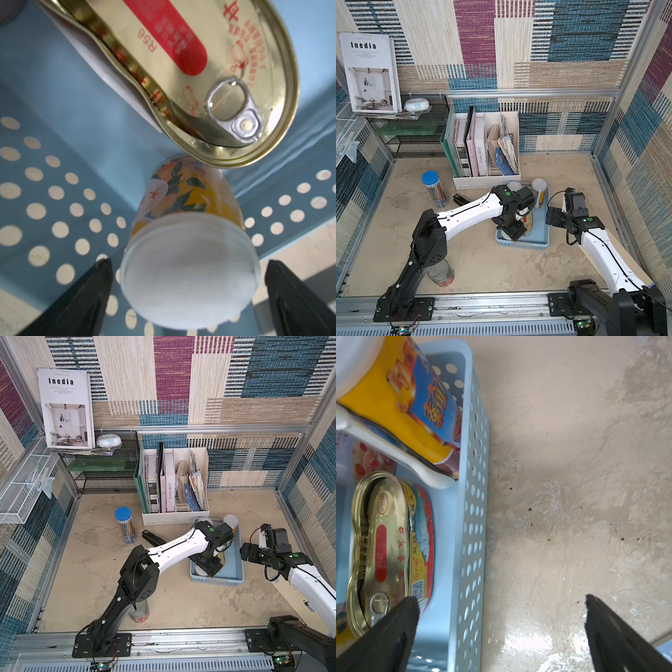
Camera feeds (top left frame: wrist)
### Am I, at my fingertips, closer than 200 mm to the light blue perforated basket at (17, 162)?
yes

### Along the gripper's axis, how far is the oval gold tin at (207, 73) ahead of the jaws? (in mm) Roughly is fine. Answer in a sentence.
It's 25 mm.

### You're looking through the wrist camera. How would you move to aim straight at the oval gold tin at (207, 73)? (in mm) Roughly is fine. Answer in a sentence.
Move 7 mm to the right and 84 mm up.

